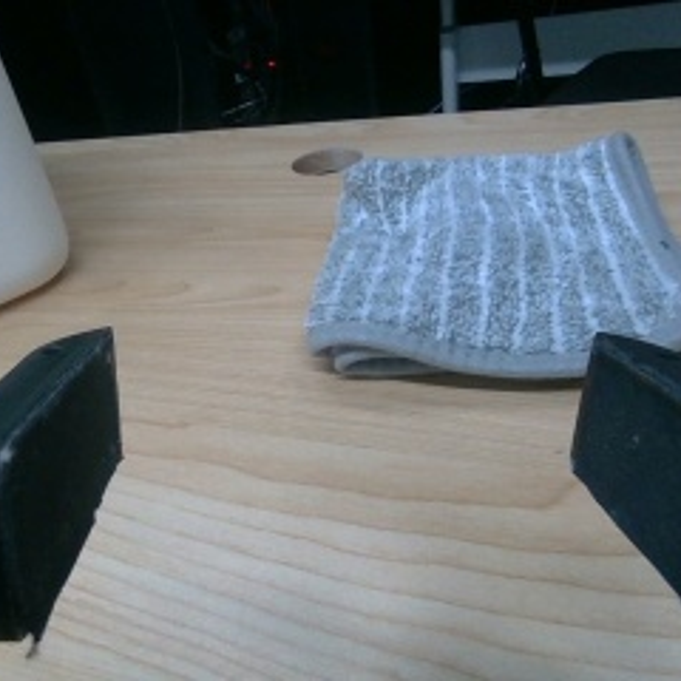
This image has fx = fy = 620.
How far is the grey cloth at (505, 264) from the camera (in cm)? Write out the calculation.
Physical size ≈ 14.0 cm
Edges: (316, 284), (680, 246)
Size in pixels = √((680 − 316)² + (284 − 246)²) = 366 px
Depth = focal length × physical size / size in pixels = 620 × 14.0 / 366 = 23.7 cm
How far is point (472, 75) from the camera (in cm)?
175.0
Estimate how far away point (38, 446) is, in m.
0.072
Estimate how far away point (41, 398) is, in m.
0.075
